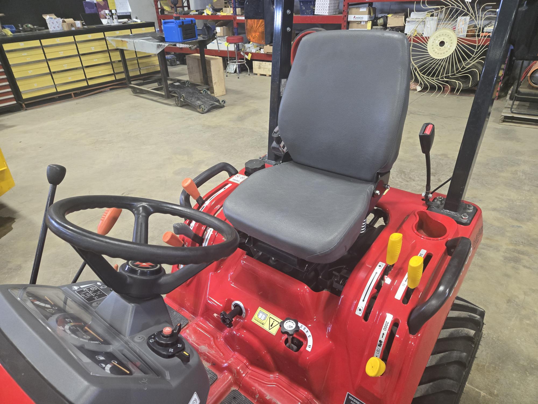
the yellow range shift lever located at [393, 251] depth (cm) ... 112.5
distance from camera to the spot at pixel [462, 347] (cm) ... 130.1
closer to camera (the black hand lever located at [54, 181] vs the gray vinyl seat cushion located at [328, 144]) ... black hand lever
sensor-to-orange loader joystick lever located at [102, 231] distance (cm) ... 118.4
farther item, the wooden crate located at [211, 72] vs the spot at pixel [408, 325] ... wooden crate located at [211, 72]
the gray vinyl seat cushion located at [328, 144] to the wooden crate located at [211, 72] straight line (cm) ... 355.8
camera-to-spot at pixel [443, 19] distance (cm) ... 434.6
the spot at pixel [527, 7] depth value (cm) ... 112.0
